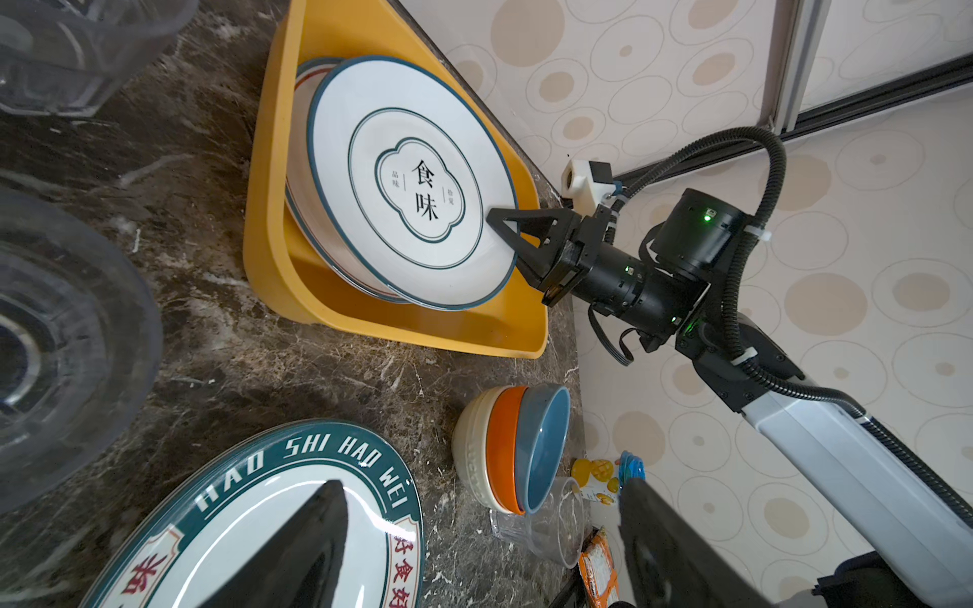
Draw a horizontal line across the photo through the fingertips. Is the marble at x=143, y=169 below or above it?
above
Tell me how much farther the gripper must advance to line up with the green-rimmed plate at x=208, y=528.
5.0 cm
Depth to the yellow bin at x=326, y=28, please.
26.4 cm
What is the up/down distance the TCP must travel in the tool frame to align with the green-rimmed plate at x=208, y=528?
9.1 cm down
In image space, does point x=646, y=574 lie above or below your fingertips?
below
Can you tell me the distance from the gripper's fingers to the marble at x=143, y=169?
24.1 cm
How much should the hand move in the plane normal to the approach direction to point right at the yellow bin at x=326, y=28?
11.7 cm to the left, 14.8 cm up
